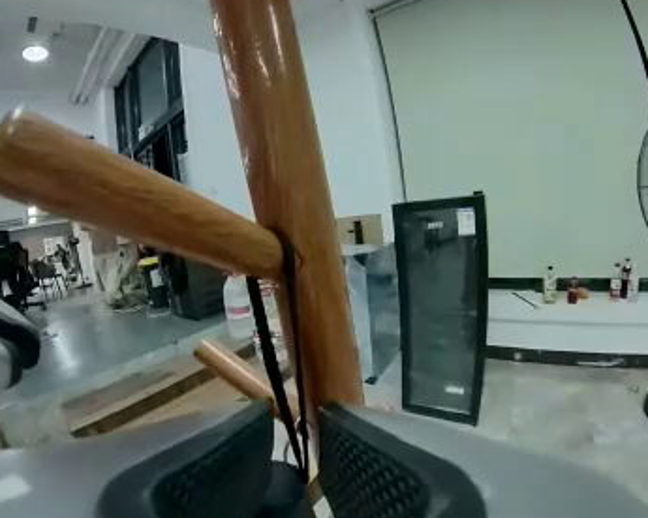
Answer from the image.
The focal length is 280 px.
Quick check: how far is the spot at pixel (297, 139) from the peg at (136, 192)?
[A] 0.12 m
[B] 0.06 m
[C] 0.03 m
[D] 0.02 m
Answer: B
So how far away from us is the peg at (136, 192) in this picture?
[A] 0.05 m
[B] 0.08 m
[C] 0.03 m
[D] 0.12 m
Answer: B
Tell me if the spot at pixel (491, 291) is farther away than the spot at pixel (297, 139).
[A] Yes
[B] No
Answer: A
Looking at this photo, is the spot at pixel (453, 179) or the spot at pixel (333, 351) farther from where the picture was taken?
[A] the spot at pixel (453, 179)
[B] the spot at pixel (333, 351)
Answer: A
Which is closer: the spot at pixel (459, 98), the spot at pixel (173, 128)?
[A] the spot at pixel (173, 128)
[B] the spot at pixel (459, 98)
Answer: B
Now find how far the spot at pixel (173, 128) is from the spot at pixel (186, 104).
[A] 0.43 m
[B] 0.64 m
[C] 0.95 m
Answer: C
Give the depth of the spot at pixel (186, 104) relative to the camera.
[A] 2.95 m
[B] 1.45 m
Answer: A
